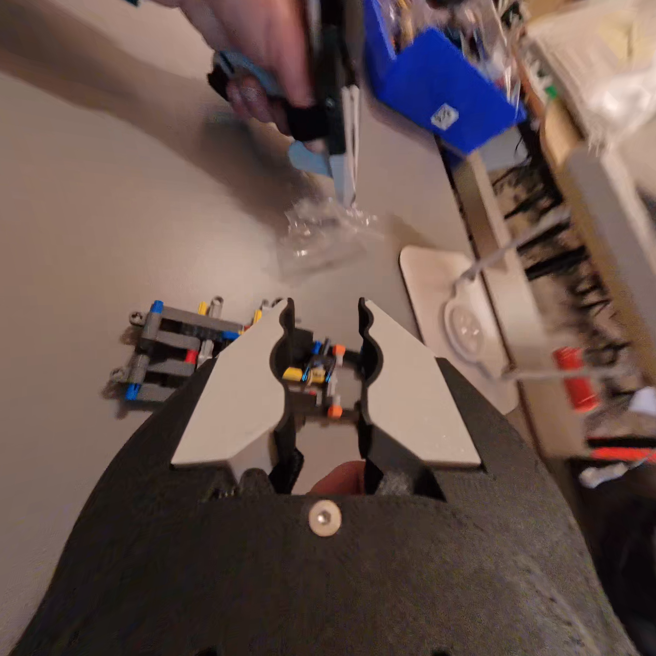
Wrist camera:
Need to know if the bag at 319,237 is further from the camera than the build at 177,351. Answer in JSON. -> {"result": true}
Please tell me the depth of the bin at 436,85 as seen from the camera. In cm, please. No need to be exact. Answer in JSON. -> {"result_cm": 42}
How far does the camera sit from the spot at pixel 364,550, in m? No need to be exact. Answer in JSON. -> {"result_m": 0.05}
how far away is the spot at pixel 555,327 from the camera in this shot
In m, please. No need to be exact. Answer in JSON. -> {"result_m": 2.71}
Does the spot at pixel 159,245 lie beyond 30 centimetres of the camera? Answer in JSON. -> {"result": false}
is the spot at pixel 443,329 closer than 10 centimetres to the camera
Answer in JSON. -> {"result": false}
